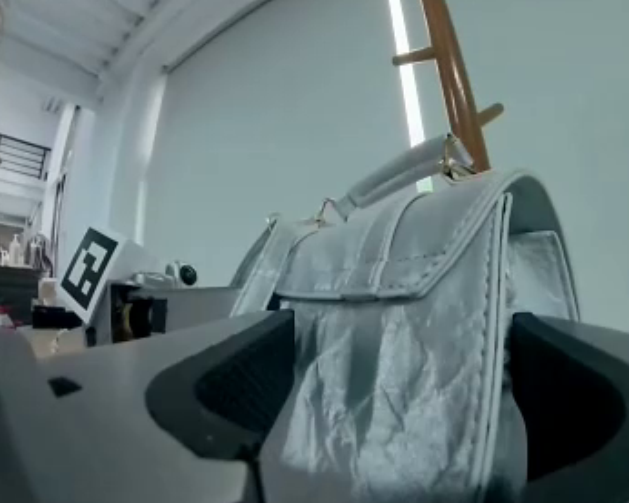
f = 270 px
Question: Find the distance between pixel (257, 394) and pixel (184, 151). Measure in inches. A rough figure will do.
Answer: That's roughly 63 in.

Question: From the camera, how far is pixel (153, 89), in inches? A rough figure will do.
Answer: 65 in.

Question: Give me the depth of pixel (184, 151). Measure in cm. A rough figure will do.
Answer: I'd estimate 142 cm.

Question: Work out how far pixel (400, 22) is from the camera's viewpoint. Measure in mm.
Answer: It's roughly 683 mm from the lens.

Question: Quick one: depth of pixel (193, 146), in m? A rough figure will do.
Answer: 1.36 m or so.

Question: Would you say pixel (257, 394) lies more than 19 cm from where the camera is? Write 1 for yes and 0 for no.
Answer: 0

